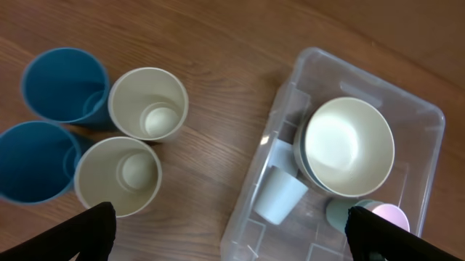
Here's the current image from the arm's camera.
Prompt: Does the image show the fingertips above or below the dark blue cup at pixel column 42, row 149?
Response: Below

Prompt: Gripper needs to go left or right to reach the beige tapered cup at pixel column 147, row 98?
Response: Left

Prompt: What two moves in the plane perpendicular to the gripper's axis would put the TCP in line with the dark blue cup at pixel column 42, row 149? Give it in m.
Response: 0.265 meters to the left; 0.093 meters down

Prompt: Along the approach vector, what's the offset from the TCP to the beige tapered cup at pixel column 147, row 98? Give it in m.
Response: Around 0.302 meters

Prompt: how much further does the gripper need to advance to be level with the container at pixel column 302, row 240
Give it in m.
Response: Around 0.250 meters

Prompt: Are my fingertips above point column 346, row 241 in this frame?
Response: Yes

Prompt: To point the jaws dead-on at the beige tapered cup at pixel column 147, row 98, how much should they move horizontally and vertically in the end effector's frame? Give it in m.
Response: 0.141 meters to the left; 0.050 meters down

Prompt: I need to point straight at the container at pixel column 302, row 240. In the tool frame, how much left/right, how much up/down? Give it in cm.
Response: 13.7 centimeters to the right; 32.4 centimeters down

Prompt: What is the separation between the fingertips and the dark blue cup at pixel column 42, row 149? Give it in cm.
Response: Around 35.0 centimeters

